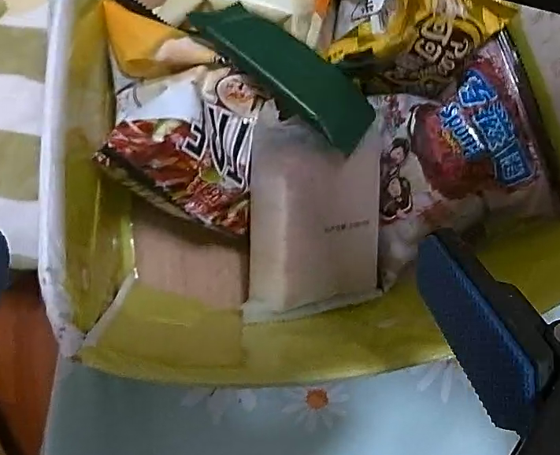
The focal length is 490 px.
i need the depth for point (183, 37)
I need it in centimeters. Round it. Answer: 22 centimeters
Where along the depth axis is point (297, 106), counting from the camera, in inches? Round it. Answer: 9 inches
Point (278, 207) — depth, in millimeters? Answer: 239 millimeters
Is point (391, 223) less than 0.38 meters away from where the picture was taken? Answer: yes
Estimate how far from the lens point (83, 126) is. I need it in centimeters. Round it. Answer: 18 centimeters
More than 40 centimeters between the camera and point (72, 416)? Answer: no
